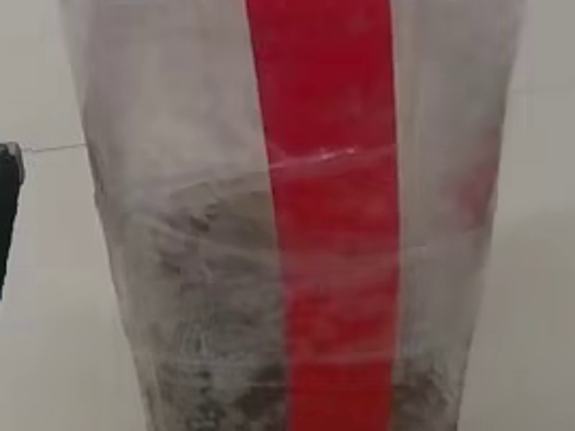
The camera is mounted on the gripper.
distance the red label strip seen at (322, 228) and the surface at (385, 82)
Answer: approximately 0.7 in
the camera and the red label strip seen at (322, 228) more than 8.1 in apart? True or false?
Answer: false
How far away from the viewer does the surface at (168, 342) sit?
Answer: approximately 3.9 in
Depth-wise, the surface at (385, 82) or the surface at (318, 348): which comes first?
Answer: the surface at (385, 82)
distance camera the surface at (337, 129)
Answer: approximately 3.1 in
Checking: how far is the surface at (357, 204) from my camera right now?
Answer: approximately 3.4 in
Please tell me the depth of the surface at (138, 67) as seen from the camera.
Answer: approximately 3.1 in
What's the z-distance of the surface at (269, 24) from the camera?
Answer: approximately 2.8 in
